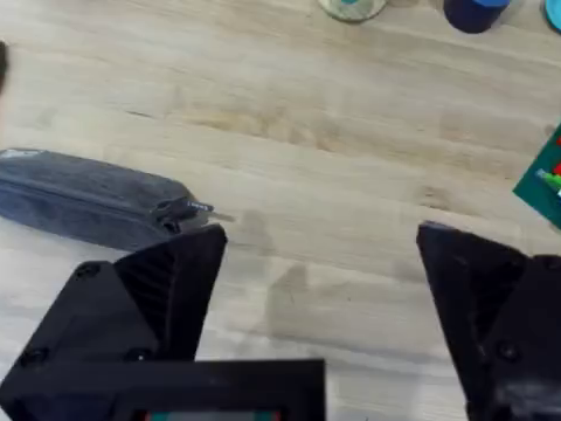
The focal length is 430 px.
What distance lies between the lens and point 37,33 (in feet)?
1.797

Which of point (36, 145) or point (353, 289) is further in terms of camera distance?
point (36, 145)

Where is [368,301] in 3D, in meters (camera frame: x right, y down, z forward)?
(0.101, 0.103, 0.482)

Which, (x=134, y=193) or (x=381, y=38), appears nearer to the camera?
(x=134, y=193)

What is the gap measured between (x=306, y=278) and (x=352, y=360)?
0.103 meters

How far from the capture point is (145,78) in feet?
1.758

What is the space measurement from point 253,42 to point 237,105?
3.49 inches

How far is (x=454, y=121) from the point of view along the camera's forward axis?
20.68 inches

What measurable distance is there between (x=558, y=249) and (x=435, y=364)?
20.7 cm

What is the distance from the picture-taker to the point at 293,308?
48.1 cm

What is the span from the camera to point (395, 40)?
548mm

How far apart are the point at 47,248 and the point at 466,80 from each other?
543 mm

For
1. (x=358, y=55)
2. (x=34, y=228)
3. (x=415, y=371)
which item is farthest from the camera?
(x=358, y=55)

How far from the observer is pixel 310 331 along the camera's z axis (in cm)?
47.6

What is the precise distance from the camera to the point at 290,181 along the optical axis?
20.08 inches

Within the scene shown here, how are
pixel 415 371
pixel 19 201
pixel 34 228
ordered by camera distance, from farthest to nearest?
pixel 34 228, pixel 415 371, pixel 19 201

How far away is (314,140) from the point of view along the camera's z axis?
52.0cm

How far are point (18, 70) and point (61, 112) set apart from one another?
0.250ft

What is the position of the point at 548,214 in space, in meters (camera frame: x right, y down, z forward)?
(0.330, 0.005, 0.499)

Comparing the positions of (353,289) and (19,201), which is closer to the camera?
(19,201)

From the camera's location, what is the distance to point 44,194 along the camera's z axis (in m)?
0.415

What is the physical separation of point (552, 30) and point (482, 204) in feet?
0.898

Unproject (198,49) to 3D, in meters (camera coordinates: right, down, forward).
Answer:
(-0.102, -0.202, 0.544)
